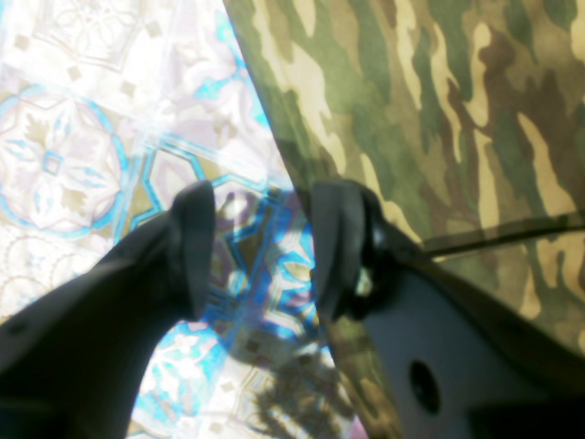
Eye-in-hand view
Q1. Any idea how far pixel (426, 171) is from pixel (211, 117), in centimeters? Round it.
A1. Around 12 centimeters.

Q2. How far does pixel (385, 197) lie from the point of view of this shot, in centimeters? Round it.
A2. Around 19 centimeters.

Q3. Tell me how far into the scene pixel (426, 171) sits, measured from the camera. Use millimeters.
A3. Around 190 millimeters.

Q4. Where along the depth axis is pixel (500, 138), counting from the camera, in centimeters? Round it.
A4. Around 19 centimeters.

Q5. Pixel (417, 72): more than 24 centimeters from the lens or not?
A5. No.

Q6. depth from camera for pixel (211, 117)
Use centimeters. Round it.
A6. Around 19 centimeters.

